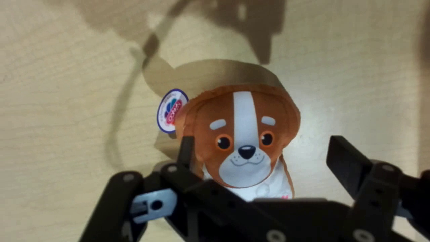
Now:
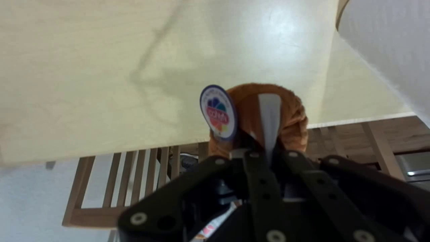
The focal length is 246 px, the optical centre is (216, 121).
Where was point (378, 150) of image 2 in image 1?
out of view
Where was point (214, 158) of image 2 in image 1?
on the gripper
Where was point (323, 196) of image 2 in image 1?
on the gripper
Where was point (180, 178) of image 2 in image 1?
on the gripper
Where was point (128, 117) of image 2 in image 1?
out of view
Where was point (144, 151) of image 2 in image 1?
out of view
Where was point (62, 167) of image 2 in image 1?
out of view
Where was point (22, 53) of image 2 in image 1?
out of view
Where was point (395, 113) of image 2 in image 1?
out of view
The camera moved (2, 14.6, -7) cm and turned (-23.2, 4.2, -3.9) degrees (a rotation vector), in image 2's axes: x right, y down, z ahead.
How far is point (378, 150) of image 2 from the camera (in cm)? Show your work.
In image 1: out of view, so can't triangulate
Estimated depth ≈ 70.9 cm
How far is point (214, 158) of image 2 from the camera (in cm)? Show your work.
In image 1: it moves with the camera, so can't triangulate
Estimated depth ≈ 12.1 cm
